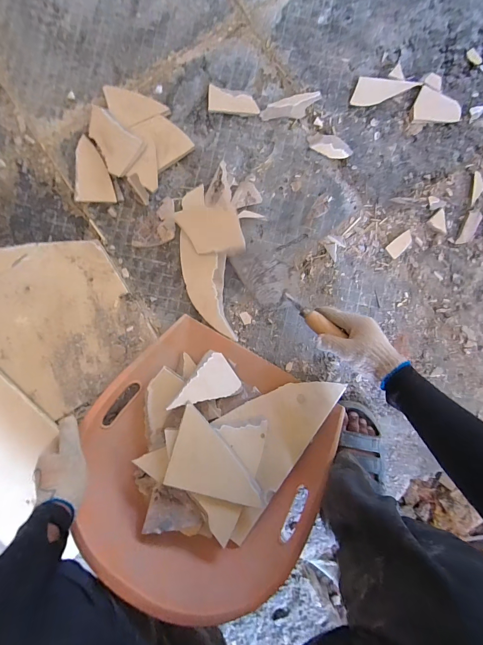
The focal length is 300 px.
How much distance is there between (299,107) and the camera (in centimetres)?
59.8

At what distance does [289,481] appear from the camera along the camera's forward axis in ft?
1.78

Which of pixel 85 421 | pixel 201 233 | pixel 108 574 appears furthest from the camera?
pixel 201 233

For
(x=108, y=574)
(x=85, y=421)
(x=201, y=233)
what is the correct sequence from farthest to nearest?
(x=201, y=233) → (x=85, y=421) → (x=108, y=574)

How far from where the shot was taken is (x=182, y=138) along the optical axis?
0.59 meters

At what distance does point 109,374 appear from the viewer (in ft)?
1.93

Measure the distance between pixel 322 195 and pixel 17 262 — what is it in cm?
62.7

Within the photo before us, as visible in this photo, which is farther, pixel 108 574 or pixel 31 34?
pixel 31 34

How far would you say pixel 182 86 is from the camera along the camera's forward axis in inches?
24.03

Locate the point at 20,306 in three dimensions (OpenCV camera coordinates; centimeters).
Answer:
(-44.1, -3.1, 59.1)

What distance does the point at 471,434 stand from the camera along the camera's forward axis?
1.272ft

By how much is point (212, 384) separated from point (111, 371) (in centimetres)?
21.1

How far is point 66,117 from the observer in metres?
0.61

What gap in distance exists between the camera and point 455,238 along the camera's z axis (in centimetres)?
59.8

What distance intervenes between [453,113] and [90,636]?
104.2cm

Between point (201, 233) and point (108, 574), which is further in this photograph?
point (201, 233)

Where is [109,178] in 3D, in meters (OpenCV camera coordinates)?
(-0.263, -0.286, 0.591)

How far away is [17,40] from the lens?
2.031 feet

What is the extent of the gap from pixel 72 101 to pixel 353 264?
2.196 ft

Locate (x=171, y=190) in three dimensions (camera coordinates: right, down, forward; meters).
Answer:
(-0.142, -0.268, 0.605)

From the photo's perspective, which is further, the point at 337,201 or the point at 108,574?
the point at 337,201

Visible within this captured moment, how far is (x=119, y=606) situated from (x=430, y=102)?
1010 millimetres

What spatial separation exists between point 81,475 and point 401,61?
96.3 cm
